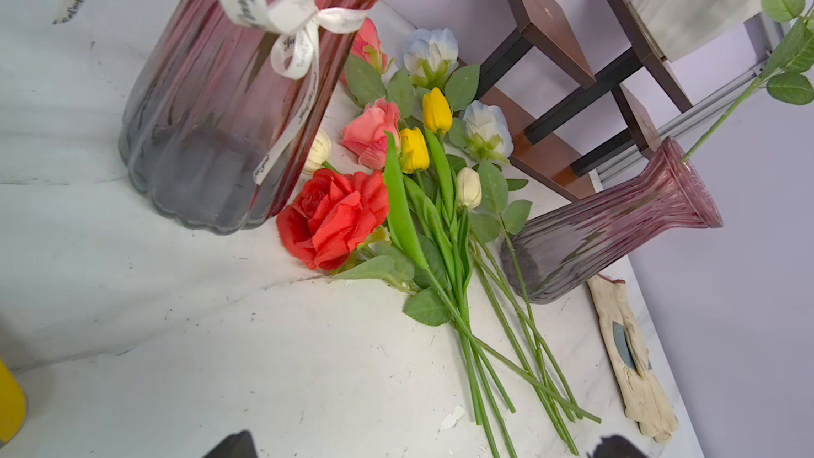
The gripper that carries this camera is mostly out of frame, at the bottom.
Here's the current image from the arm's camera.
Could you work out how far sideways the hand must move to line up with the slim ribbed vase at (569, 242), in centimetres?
16cm right.
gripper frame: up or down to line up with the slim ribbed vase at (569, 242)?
Down.
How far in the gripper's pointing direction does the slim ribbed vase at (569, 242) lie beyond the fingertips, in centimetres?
32cm.
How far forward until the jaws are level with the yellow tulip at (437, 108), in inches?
15in.
